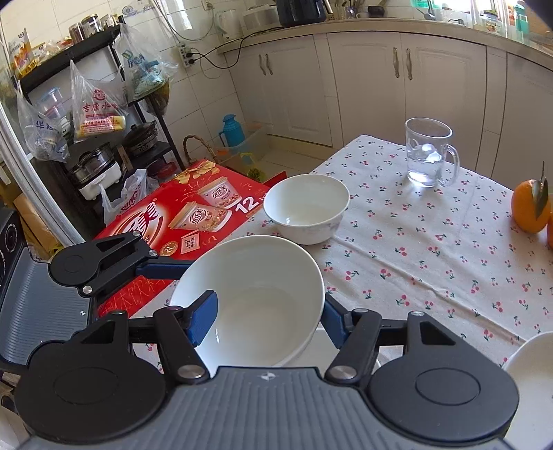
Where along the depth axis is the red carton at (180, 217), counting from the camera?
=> Its depth is about 50.6 centimetres.
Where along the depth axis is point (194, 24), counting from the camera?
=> Its depth is about 119.5 centimetres.
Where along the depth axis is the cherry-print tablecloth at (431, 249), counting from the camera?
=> Its depth is about 28.3 centimetres.
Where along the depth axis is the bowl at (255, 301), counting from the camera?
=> Its depth is about 16.5 centimetres.
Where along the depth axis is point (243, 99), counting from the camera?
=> Its depth is about 166.7 centimetres.
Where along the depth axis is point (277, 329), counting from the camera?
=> Its depth is about 14.7 centimetres.
